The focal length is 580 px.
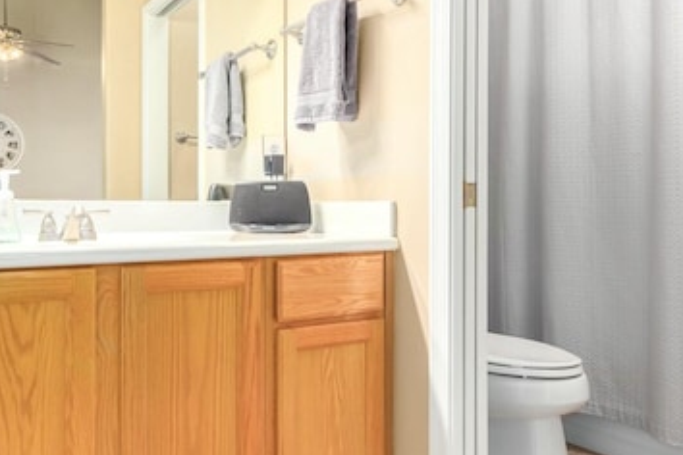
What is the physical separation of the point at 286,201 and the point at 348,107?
32cm

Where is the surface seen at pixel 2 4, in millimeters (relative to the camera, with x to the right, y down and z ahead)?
(-918, -607, 1422)

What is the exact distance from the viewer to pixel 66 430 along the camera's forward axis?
1062 millimetres

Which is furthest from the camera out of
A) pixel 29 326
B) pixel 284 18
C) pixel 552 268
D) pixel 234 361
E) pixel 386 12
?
pixel 552 268

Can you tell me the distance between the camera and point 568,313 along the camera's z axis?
7.62ft

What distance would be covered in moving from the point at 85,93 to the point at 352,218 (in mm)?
862

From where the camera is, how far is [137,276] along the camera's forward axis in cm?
114

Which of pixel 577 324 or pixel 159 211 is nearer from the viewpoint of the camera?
pixel 159 211

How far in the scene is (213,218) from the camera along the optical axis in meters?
1.86

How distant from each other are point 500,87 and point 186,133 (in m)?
1.32

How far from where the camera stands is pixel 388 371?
63.2 inches

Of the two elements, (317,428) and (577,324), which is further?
(577,324)

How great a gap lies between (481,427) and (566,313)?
0.94 metres

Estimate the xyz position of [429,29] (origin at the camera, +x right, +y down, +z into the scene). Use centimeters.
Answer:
(21, -49, 145)

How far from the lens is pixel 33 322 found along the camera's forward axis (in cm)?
101

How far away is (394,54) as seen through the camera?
1565mm

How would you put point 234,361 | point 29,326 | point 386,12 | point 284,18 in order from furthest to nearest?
point 284,18 > point 386,12 > point 234,361 > point 29,326

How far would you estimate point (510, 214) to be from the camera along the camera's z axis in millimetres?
2454

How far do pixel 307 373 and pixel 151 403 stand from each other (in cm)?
40

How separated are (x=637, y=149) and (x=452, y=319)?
1101 mm

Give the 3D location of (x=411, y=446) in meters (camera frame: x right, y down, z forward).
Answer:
(0.17, 0.56, 1.58)

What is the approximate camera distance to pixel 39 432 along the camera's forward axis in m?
1.03

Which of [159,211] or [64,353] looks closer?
[64,353]
